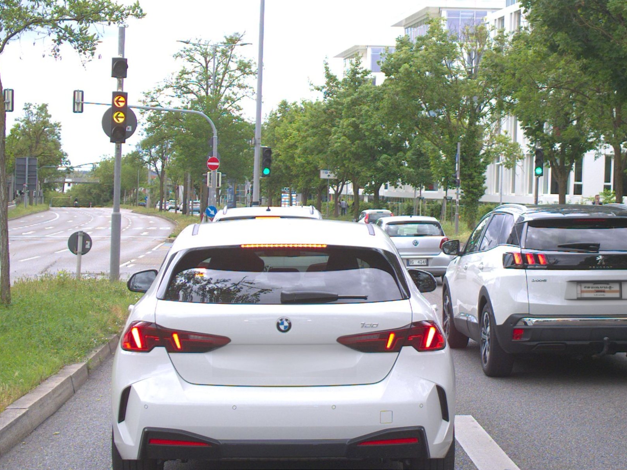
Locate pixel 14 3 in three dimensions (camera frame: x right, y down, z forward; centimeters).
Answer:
(-314, -242, 1412)

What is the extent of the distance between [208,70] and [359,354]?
7410cm

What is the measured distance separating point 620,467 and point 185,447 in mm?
3024

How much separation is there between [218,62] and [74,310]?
2543 inches

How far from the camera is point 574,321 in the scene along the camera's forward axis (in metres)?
11.0

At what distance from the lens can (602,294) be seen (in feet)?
36.2

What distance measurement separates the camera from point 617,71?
32.0 m

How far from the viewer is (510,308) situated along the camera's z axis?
1210 centimetres

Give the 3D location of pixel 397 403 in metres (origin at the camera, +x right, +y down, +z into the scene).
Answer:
(0.41, 0.81, 6.53)

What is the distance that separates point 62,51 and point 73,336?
11.9 feet

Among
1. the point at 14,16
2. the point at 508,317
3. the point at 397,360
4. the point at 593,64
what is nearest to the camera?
the point at 397,360

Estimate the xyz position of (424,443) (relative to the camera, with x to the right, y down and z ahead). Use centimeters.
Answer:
(54, 100, 651)

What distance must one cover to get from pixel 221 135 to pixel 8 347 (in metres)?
52.8

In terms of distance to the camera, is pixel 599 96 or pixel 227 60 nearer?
pixel 599 96

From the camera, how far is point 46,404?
31.3 feet

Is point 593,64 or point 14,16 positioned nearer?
point 14,16

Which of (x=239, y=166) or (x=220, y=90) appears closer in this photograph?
(x=239, y=166)

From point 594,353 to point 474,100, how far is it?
5341 cm

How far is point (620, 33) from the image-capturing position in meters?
33.0

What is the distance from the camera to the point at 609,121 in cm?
3690

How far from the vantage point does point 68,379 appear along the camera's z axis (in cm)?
1110

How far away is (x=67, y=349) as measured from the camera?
1237 cm

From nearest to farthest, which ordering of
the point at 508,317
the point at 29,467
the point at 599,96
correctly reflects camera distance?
the point at 29,467
the point at 508,317
the point at 599,96
